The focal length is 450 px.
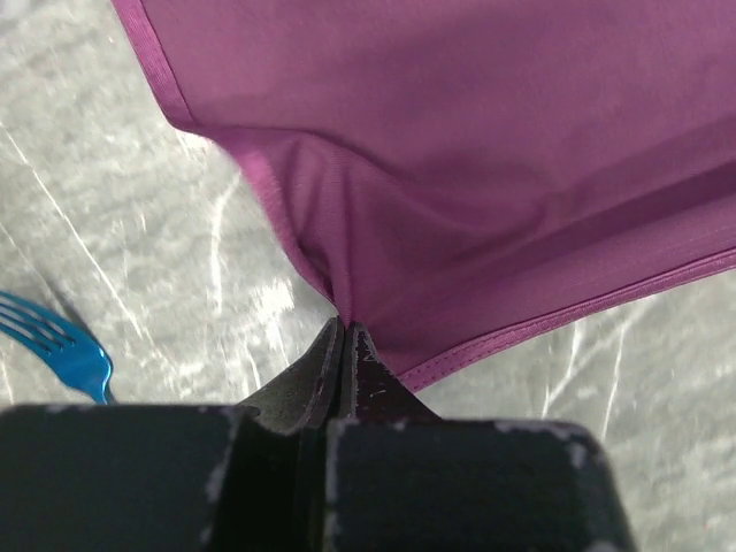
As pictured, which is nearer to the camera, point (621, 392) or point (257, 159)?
point (257, 159)

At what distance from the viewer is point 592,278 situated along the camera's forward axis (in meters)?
0.162

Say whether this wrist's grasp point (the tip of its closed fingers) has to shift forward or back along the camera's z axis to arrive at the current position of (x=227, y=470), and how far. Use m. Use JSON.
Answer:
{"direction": "back", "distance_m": 0.115}

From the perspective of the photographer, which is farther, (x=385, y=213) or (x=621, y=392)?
(x=621, y=392)

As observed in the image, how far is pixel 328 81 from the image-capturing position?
150mm

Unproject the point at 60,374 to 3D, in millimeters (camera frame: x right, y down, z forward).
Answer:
(-125, 39, 182)

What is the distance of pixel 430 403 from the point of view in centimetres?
19.5

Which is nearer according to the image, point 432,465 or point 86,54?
point 432,465

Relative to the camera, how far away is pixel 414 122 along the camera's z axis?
154mm

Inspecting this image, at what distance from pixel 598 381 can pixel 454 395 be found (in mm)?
63

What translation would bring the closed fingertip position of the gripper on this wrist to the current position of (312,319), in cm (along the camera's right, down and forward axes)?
(-1.6, -0.2, 3.1)

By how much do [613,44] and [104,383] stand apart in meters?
0.229

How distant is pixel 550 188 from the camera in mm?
162

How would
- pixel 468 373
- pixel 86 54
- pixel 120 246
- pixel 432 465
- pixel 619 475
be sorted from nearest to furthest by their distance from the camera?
pixel 432 465 → pixel 86 54 → pixel 120 246 → pixel 468 373 → pixel 619 475

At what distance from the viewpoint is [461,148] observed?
15.7 cm

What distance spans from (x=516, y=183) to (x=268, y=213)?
0.090 metres

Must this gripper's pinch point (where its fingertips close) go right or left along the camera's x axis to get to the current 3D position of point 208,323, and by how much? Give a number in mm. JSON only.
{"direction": "left", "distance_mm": 57}

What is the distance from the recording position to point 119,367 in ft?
0.606

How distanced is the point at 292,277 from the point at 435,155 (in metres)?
0.069

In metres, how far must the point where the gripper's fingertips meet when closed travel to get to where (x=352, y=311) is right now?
0.017

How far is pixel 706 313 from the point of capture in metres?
0.184

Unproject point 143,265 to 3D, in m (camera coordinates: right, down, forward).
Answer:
(-0.085, -0.005, 0.170)

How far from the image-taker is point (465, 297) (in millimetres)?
167

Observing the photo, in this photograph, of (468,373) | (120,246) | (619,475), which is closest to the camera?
(120,246)

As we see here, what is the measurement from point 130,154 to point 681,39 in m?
0.190

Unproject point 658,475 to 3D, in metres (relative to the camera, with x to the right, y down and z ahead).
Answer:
(0.141, 0.095, 0.214)

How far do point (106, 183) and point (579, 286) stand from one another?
0.174 meters
